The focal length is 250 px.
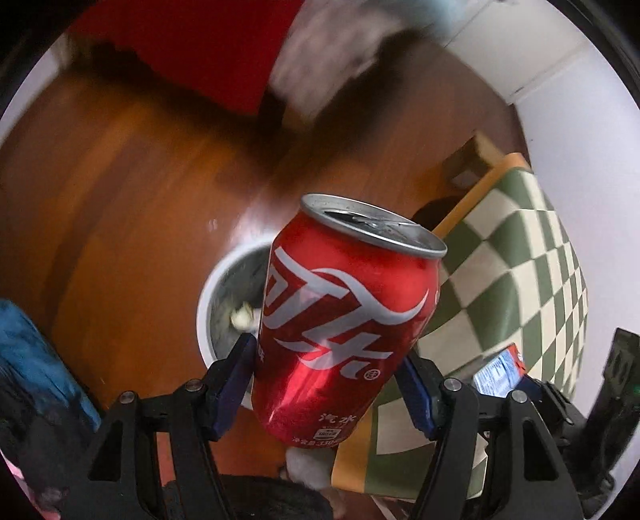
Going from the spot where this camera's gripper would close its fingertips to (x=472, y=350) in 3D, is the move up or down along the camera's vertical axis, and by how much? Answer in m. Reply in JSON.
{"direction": "down", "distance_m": 0.053}

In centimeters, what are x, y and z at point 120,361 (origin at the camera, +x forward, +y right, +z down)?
(41.5, -49.3, 21.9)

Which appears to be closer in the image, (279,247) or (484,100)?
(279,247)

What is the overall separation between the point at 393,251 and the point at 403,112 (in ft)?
3.441

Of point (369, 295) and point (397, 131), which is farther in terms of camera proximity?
point (397, 131)

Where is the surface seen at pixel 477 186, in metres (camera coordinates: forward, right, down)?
(0.352, 0.273, -0.150)

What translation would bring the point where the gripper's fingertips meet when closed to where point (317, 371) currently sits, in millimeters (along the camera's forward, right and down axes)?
(-50, -2, 0)

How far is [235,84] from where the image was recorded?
1.426 feet

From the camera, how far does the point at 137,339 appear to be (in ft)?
1.451

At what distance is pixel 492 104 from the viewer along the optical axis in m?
1.305

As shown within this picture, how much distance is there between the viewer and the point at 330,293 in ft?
0.238

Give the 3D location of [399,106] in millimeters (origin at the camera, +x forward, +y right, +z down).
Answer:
(830, 323, -696)

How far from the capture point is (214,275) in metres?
0.277

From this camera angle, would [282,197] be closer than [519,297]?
No

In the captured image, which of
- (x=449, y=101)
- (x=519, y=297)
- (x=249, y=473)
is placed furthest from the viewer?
(x=449, y=101)

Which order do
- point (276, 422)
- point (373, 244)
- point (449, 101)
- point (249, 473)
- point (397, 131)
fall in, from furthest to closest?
point (449, 101)
point (397, 131)
point (249, 473)
point (276, 422)
point (373, 244)

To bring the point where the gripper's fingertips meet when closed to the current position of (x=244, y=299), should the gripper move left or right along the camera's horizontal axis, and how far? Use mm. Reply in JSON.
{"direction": "left", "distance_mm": 144}

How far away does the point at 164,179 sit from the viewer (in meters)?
0.515

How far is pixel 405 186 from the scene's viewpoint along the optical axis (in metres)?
0.747

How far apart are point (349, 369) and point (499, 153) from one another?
40.99 inches

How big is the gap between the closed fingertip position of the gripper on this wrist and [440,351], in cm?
20.9

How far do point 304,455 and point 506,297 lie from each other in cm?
54.9

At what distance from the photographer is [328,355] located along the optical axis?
7.7cm

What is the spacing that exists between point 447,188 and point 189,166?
34.66 inches

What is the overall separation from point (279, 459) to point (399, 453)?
44.8 centimetres

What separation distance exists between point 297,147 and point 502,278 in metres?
0.620

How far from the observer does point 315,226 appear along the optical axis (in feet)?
0.256
